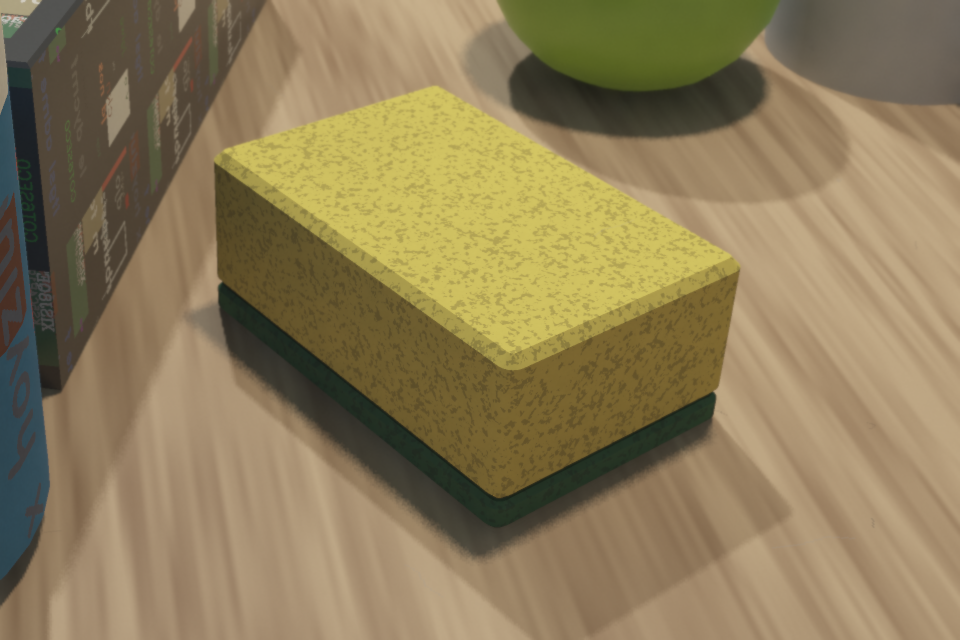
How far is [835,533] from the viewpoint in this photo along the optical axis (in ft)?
0.951

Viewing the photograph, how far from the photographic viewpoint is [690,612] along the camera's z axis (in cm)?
27.0

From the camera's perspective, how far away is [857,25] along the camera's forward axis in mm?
438

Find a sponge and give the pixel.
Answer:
(472, 296)

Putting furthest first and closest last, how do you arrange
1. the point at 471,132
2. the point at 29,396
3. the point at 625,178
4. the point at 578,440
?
the point at 625,178 → the point at 471,132 → the point at 578,440 → the point at 29,396

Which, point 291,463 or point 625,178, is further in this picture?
point 625,178

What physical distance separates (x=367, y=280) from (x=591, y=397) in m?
0.045

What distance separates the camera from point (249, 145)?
0.321 metres

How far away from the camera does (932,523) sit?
29.4 cm

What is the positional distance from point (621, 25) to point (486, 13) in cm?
8.8

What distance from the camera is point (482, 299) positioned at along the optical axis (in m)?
0.279

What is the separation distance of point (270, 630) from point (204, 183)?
151 millimetres

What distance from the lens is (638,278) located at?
28.8cm

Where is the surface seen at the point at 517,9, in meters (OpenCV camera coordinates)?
(0.010, -0.081, 0.417)

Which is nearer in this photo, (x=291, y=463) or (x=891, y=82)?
(x=291, y=463)

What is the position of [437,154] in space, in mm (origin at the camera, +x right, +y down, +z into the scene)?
(-9, -33, 323)

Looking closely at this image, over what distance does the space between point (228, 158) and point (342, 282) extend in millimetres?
41

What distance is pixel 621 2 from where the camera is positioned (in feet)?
1.302
